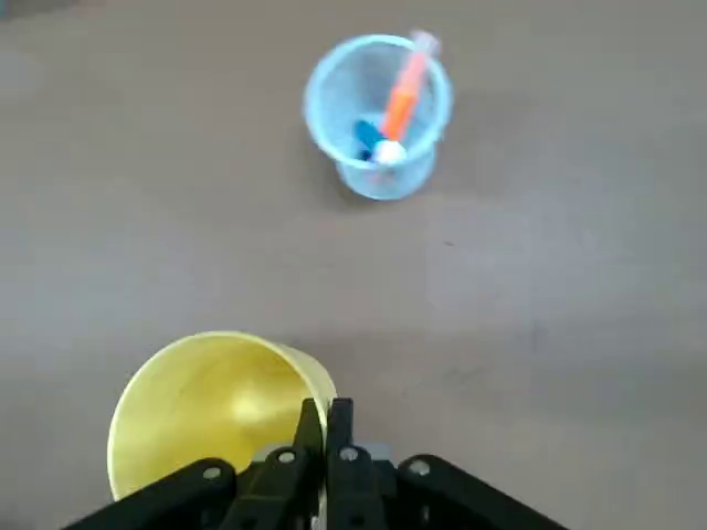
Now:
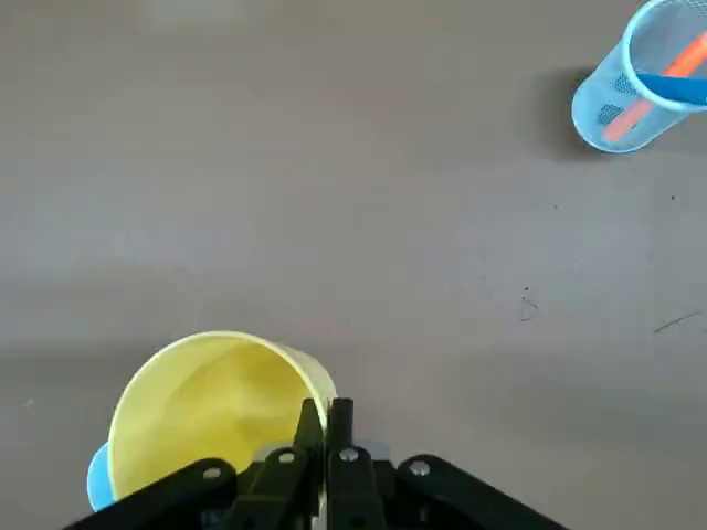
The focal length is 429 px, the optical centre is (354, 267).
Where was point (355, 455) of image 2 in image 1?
on the gripper
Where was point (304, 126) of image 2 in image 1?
[75, 198]
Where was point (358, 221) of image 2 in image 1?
[131, 294]
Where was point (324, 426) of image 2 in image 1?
on the gripper
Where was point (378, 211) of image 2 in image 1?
[149, 282]
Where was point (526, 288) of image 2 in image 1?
hidden
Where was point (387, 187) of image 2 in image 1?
[157, 256]
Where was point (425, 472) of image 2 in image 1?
on the gripper
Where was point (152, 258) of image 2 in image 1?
out of view
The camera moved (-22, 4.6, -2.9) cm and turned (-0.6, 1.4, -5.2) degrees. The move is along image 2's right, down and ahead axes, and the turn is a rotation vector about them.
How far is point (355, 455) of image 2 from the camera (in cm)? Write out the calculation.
Same point in image 1: it moves with the camera, so can't triangulate
Depth ~ 10.8 cm
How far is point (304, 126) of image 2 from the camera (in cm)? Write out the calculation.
Same point in image 1: (75, 198)
Lens distortion: small
Corrected for the turn = (75, 198) rotated by (0.6, -1.4, 5.2) degrees = (67, 166)
Parallax in x = 67 - 304 = -237 px
Pixels from centre = 67 - 354 = -287 px
Depth = (focal length * move right - pixels from centre * move ahead) / parallax = (429 * (-22) - (-287) * (-2.9)) / (-237) = (-9438 - 832.3) / (-237) = -10270.3 / (-237) = 43.3 cm
